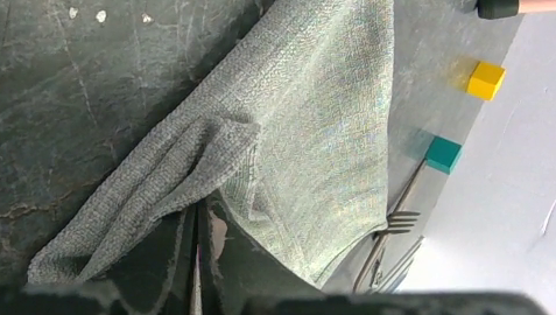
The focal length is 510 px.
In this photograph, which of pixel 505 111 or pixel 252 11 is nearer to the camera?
pixel 252 11

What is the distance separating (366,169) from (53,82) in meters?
0.187

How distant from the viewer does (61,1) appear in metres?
0.090

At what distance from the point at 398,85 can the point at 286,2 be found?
185 millimetres

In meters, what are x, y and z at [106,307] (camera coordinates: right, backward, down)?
(-0.011, -0.033, 0.010)

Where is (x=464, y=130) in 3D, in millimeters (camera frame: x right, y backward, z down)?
(233, -681, -36)

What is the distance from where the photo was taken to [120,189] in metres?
0.124

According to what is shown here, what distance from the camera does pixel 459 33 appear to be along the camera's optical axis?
0.405 metres

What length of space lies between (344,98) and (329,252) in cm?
12.2

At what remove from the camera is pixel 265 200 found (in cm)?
19.6

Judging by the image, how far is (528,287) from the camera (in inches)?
30.69

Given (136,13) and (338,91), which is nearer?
(136,13)

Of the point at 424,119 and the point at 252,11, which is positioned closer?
the point at 252,11

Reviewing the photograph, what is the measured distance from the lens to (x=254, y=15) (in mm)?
149

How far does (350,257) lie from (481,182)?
0.433m

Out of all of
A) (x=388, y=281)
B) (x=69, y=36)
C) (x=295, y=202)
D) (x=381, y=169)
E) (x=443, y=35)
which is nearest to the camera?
(x=69, y=36)

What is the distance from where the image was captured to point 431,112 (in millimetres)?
449

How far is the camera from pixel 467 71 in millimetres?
508

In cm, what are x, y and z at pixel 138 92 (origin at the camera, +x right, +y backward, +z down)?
(-3.5, -12.1, -1.6)

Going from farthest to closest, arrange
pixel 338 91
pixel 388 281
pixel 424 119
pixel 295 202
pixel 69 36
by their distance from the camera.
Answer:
pixel 388 281, pixel 424 119, pixel 295 202, pixel 338 91, pixel 69 36

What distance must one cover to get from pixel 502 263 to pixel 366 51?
2.251 feet

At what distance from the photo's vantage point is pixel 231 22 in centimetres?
14.1

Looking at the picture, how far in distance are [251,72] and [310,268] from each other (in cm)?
16.9
